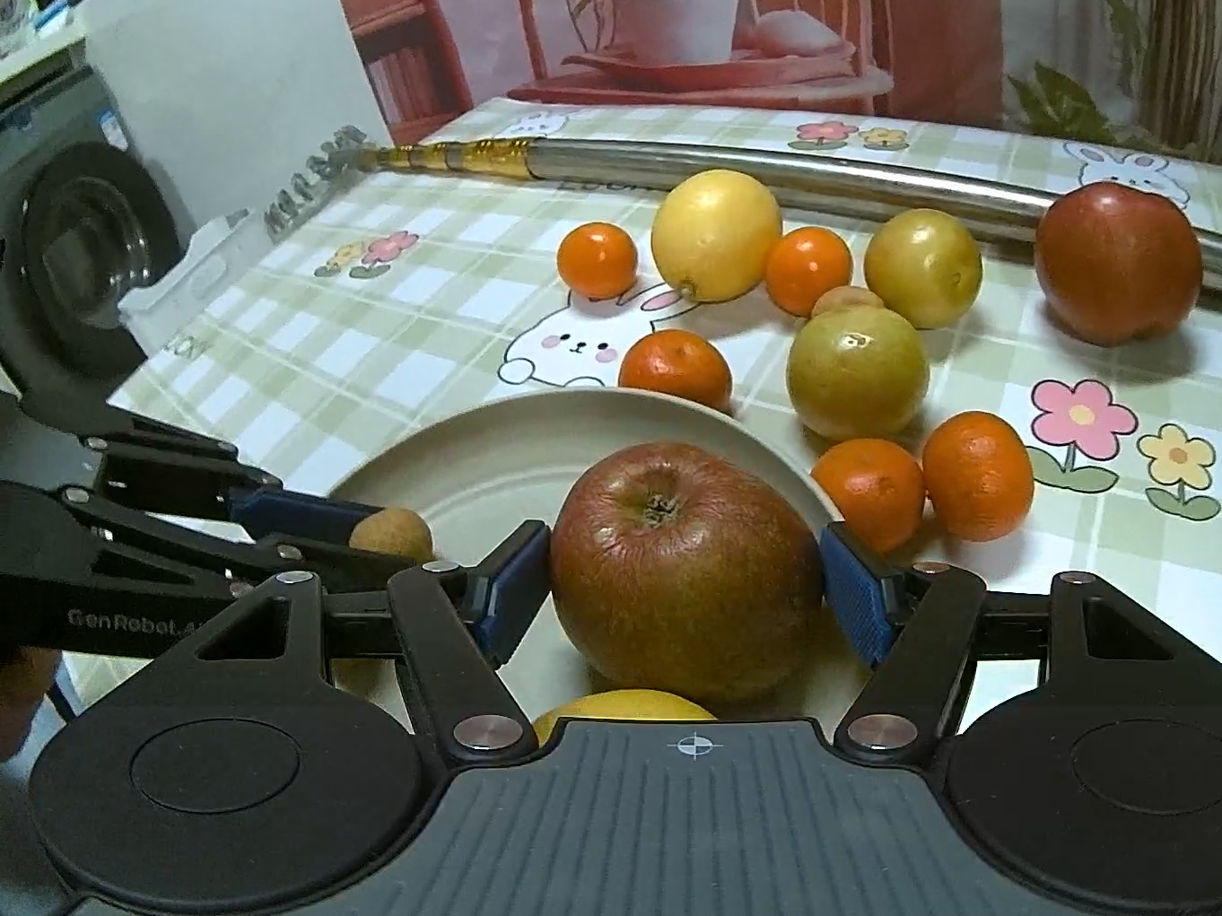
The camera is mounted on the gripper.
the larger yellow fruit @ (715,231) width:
5.0 centimeters.
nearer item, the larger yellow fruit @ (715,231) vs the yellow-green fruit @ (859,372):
The yellow-green fruit.
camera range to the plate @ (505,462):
23.7 centimeters.
